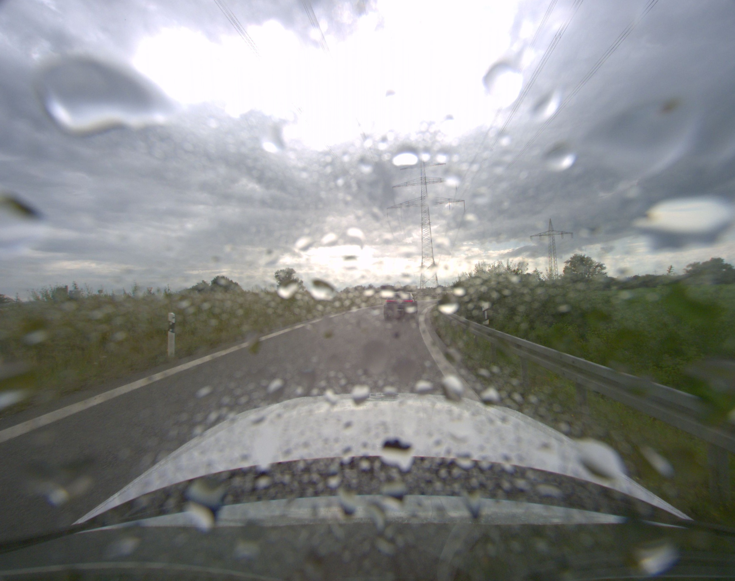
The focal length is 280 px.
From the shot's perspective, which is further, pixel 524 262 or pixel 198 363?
pixel 524 262

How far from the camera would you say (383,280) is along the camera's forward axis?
14678 mm

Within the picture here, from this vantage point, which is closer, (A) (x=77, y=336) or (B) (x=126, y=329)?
(A) (x=77, y=336)

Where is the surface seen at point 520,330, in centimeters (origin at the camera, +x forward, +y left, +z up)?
(1054, -568, -155)

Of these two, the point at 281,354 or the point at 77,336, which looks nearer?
the point at 281,354

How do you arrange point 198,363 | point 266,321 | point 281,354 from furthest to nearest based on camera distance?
point 266,321, point 281,354, point 198,363

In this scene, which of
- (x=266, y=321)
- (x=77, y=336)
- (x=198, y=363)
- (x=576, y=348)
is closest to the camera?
(x=198, y=363)

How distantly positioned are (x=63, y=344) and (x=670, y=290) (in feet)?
54.3

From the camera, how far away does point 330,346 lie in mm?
7530

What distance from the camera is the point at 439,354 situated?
679 centimetres

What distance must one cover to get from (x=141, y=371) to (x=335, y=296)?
2742cm

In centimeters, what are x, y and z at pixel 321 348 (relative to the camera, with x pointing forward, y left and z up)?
(722, 133, -155)

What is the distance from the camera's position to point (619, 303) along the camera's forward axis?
37.1 ft

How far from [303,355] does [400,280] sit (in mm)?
8750

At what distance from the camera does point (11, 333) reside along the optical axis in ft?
24.1

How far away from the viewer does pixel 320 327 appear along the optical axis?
37.4ft

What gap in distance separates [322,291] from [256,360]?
95.6 ft

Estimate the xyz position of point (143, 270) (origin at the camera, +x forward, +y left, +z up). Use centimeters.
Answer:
(6507, 5421, 428)

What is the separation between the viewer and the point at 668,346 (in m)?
7.14

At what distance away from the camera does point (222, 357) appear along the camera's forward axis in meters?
6.48

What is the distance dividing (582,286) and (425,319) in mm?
7085

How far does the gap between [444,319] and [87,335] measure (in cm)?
1337

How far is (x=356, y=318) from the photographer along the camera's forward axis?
50.0 feet
